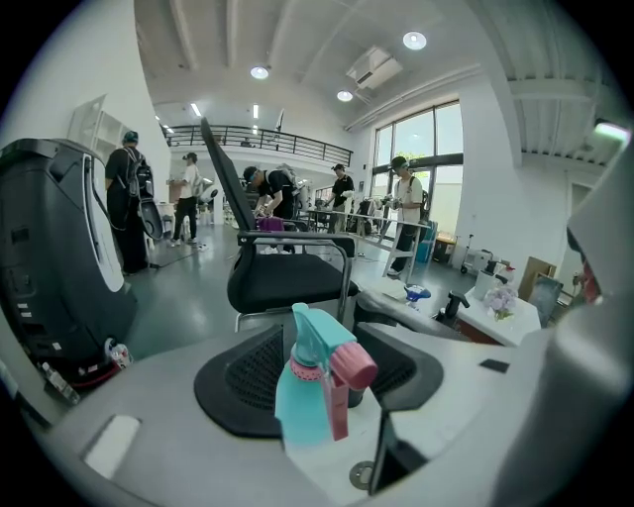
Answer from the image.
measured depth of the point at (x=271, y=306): 1.5 ft
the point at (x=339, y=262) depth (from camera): 7.3 ft
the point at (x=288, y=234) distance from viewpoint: 1.3 ft
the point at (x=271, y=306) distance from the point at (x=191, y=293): 3.6 ft
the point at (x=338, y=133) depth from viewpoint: 18.1 ft
